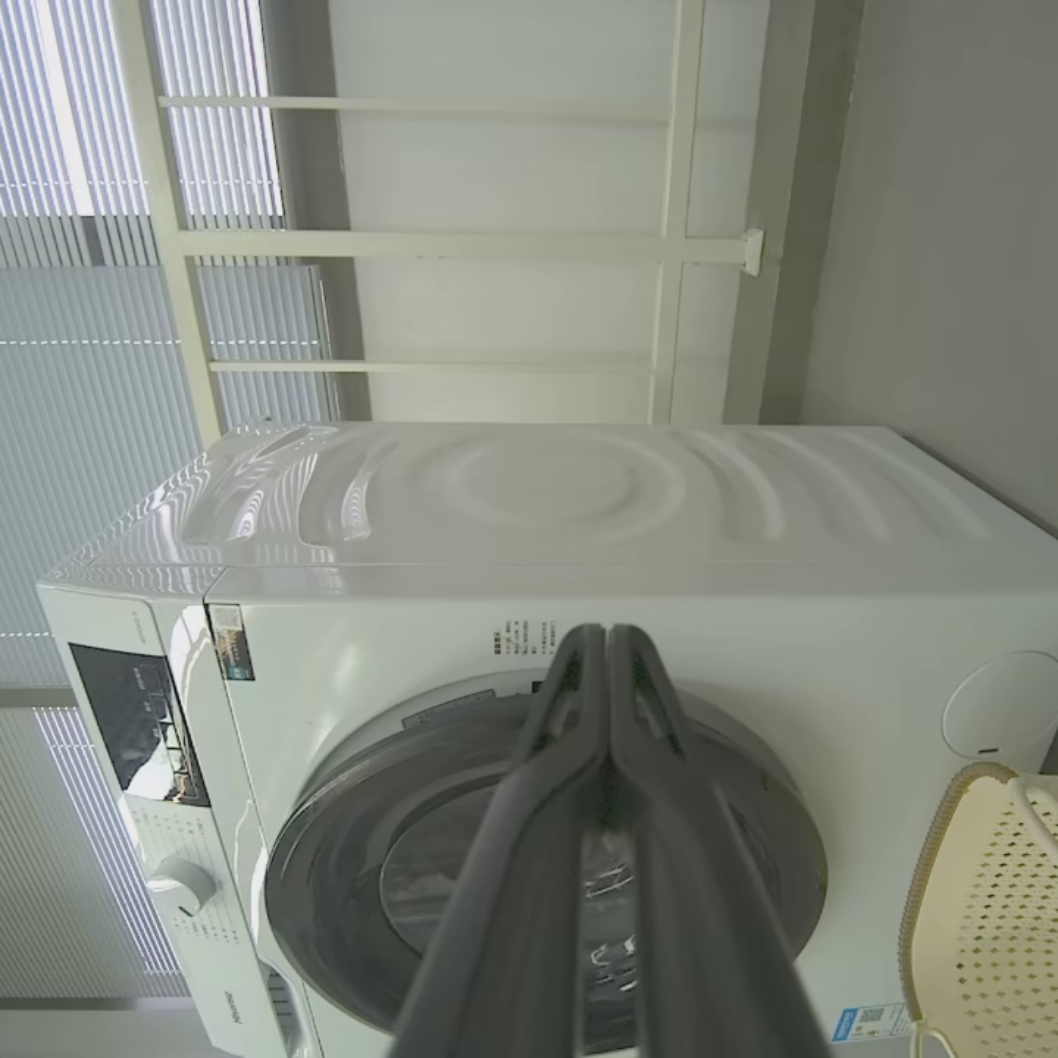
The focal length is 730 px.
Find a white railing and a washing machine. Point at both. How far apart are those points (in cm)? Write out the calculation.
White railing: at (184, 244), depth ≈ 107.6 cm
Washing machine: at (315, 614), depth ≈ 49.7 cm
Difference in the image plane ≈ 63.5 cm
Depth difference = 107.6 - 49.7 = 57.9 cm
Total distance = √(difference in the image plane² + depth difference²) = √(63.5² + 57.9²) = 85.9 cm
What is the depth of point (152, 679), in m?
0.527
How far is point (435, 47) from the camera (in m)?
1.093
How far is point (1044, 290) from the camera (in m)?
0.654
